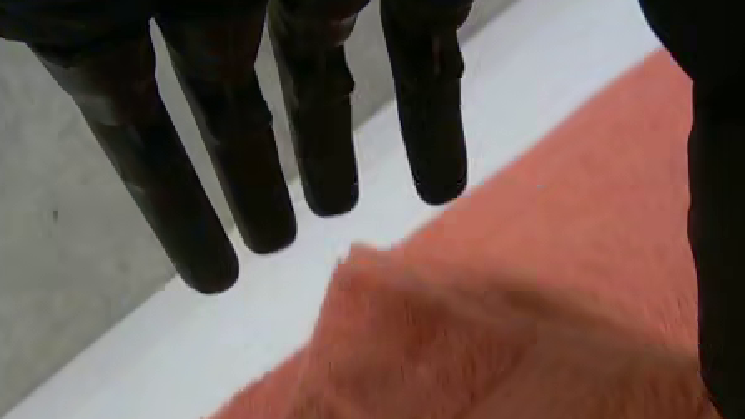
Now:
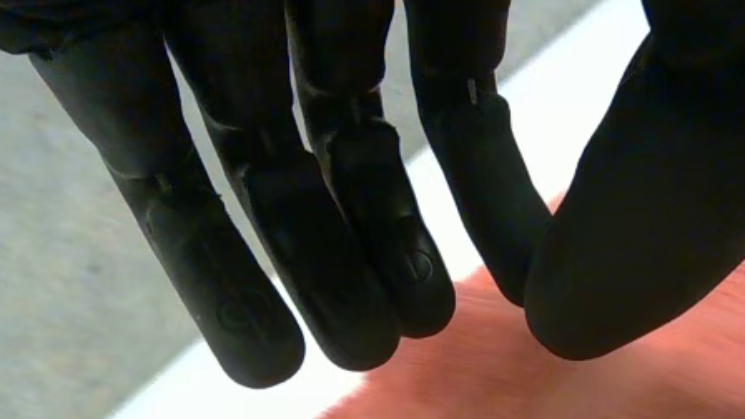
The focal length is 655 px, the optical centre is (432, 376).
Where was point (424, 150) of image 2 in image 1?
[393, 102]
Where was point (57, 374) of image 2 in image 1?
[23, 318]
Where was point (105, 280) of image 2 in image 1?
[69, 226]
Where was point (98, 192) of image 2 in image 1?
[60, 137]
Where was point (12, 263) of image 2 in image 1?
out of view
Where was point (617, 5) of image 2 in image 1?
out of view
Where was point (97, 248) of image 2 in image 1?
[60, 194]
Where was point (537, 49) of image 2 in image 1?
out of view
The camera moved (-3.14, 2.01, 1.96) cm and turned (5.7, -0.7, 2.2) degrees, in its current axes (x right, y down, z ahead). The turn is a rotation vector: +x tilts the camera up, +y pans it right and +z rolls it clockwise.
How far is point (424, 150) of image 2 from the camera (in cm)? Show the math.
In image 1: (393, 102)
Lens distortion: small
Without the rotation = (393, 102) rotated by (-5.7, 0.7, -2.2) degrees = (393, 177)
Shift in x = 393 − 424 = -31 px
Pixels from centre = 393 − 432 = -39 px
Depth = (focal length × move right − pixels from centre × move ahead) ÷ shift = (655 × (-3.14) − (-39) × 1.96) ÷ (-31) = (-2056.7 − (-76.44)) ÷ (-31) = -1980.26 ÷ (-31) = 63.9 cm
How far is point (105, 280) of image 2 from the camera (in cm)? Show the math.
In image 1: (69, 226)
Lens distortion: small
Without the rotation = (69, 226) rotated by (-5.7, 0.7, -2.2) degrees = (81, 307)
Shift in y = 307 − 280 = 27 px
Pixels from centre = 307 − 376 = -69 px
Depth = (focal length × move down − pixels from centre × move ahead) ÷ shift = (655 × 2.01 − (-69) × 1.96) ÷ 27 = (1316.55 − (-135.24)) ÷ 27 = 1451.79 ÷ 27 = 53.8 cm
